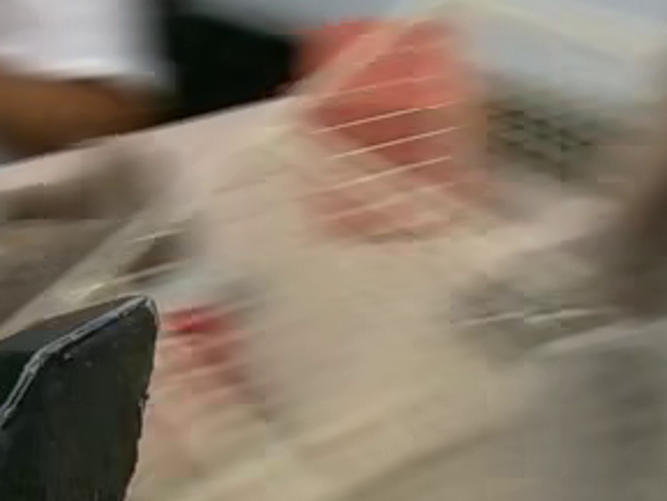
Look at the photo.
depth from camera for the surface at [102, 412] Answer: 8.9 cm or so.
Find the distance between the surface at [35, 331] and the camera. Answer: Approximately 8.7 cm.
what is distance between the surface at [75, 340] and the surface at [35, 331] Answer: Estimated: 0.5 cm.
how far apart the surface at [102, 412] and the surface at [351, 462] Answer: About 29.9 cm.
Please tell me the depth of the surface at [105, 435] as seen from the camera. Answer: Approximately 8.9 cm.
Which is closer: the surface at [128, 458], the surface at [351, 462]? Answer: The surface at [128, 458] sits closer.
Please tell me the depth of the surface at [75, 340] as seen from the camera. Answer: 8.4 cm or so.
